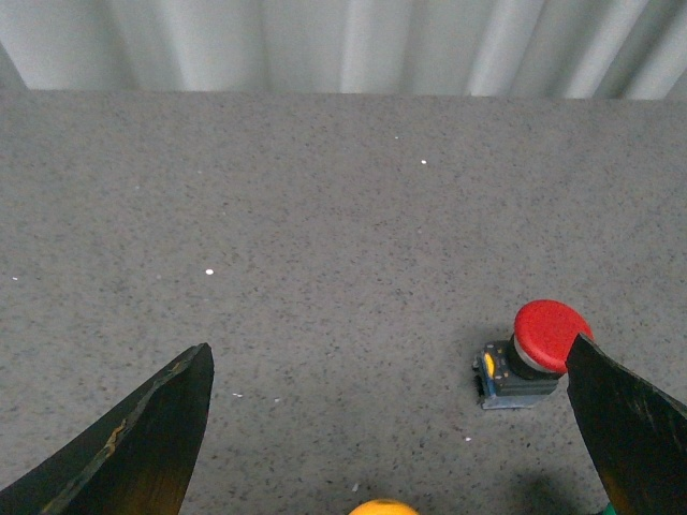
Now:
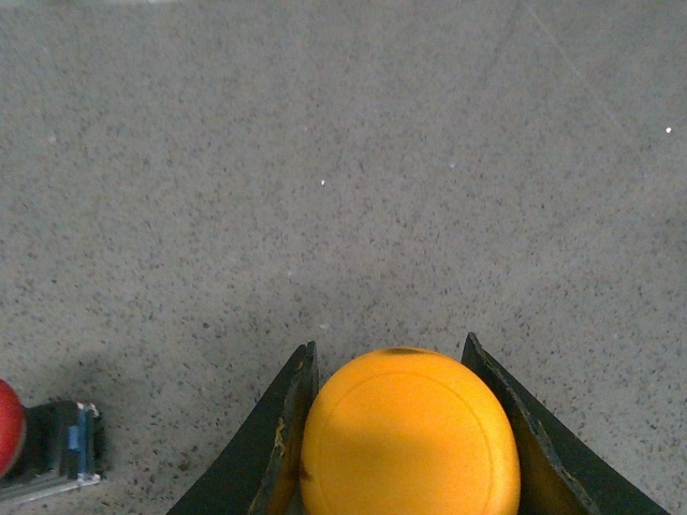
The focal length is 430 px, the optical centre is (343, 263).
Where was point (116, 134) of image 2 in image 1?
[477, 184]
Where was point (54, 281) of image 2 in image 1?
[468, 275]
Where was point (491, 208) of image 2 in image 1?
out of view
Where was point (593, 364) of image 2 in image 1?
out of view
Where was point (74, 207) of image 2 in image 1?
[465, 229]
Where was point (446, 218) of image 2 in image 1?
out of view
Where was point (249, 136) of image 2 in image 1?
[569, 196]
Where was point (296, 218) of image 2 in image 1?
[621, 258]
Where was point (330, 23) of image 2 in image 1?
[603, 119]
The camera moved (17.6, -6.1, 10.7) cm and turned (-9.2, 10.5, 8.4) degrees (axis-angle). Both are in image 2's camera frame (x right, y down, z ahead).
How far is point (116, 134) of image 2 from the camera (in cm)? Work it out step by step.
In image 1: (477, 184)
Lens distortion: small
Without the rotation = (477, 184) rotated by (9.2, -10.5, -8.4) degrees = (381, 101)
Parallax in x = 381 - 116 = 265 px
Pixels from centre = 381 - 343 = 38 px
Depth = (focal length × move right - pixels from centre × move ahead) / parallax = (430 × 17.6 - 38 × 10.7) / 265 = (7568 - 406.6) / 265 = 7161.4 / 265 = 27.0 cm
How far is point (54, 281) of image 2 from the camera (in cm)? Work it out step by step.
In image 1: (468, 275)
Lens distortion: small
Without the rotation = (468, 275) rotated by (9.2, -10.5, -8.4) degrees = (382, 194)
Parallax in x = 382 - 54 = 328 px
Pixels from centre = 382 - 343 = 39 px
Depth = (focal length × move right - pixels from centre × move ahead) / parallax = (430 × 17.6 - 39 × 10.7) / 328 = (7568 - 417.3) / 328 = 7150.7 / 328 = 21.8 cm
